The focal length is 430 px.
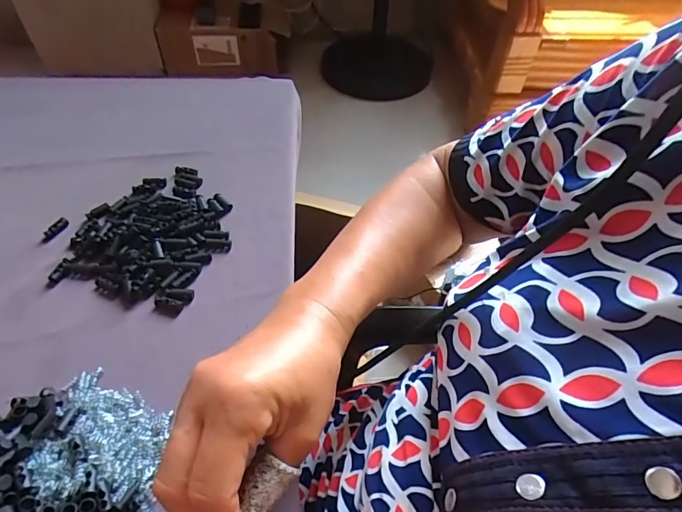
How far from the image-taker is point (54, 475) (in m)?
0.274

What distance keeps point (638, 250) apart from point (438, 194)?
0.526 ft

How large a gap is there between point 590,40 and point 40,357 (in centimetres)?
170.2

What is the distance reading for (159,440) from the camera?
29.7 cm

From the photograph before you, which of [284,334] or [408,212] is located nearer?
[284,334]

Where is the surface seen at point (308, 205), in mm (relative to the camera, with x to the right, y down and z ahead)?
(-67, -102, 896)

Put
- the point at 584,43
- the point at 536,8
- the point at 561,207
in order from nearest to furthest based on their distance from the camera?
the point at 561,207 → the point at 536,8 → the point at 584,43

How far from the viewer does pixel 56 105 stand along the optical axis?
0.594m

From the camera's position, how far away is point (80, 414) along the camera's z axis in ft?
0.989

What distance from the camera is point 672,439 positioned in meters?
0.154

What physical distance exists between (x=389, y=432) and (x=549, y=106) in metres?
0.229

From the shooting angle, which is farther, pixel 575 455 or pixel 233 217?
pixel 233 217

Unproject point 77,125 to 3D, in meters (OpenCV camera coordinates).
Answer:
(-0.371, -0.183, 0.607)

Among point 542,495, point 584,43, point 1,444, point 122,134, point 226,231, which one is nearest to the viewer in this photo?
point 542,495

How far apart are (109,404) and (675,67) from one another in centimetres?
39.0

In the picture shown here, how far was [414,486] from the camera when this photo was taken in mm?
233

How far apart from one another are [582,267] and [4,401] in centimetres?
39.5

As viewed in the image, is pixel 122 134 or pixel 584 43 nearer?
pixel 122 134

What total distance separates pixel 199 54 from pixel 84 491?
5.134 ft

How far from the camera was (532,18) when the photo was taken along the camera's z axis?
1283mm

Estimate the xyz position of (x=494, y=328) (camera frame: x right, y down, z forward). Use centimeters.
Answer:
(7.6, 3.6, 21.7)

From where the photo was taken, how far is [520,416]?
0.189m

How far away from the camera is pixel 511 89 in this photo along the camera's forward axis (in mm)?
1420
